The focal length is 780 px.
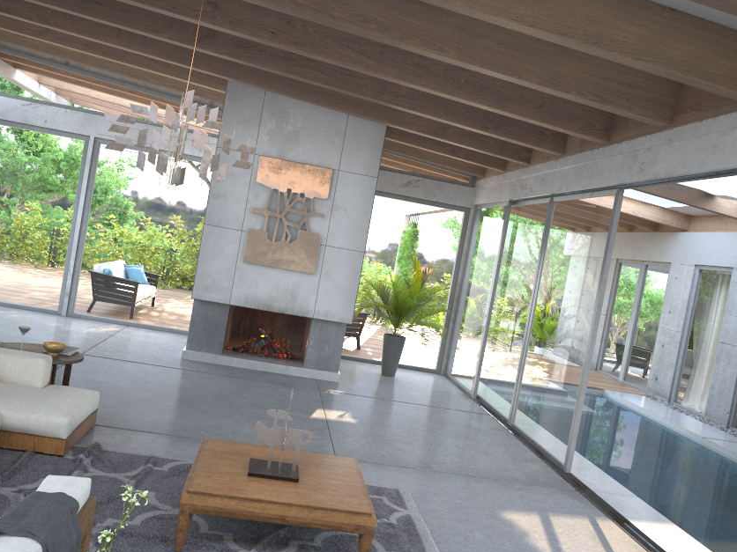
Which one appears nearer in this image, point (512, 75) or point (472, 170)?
point (512, 75)

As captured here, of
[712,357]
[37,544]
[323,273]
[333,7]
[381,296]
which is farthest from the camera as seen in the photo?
[712,357]

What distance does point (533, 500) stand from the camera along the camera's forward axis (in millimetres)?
6247

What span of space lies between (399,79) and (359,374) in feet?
16.7

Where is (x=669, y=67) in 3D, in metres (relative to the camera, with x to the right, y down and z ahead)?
(1.88, -1.30, 4.84)

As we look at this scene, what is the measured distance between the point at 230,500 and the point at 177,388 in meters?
4.18

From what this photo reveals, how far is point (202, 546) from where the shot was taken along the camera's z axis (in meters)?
4.25

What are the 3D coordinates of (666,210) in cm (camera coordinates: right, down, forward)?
(540, -118, 1405)

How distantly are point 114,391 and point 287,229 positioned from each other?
10.6ft

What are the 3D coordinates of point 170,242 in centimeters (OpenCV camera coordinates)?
(-297, -50, 1186)

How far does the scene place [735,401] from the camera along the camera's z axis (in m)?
11.7

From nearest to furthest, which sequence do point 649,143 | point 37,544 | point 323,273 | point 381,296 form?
point 37,544 → point 649,143 → point 323,273 → point 381,296

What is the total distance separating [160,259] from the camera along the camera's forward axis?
1187 cm

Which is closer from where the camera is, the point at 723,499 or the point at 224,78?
the point at 723,499

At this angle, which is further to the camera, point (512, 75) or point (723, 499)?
point (723, 499)

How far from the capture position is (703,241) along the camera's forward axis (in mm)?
13341

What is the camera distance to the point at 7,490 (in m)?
4.60

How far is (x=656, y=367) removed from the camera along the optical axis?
46.6ft

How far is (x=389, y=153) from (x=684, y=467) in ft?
20.4

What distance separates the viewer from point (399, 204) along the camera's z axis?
12220 mm

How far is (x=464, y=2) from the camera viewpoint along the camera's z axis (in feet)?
15.4

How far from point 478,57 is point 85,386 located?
15.5 feet

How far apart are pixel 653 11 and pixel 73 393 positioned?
15.9 feet
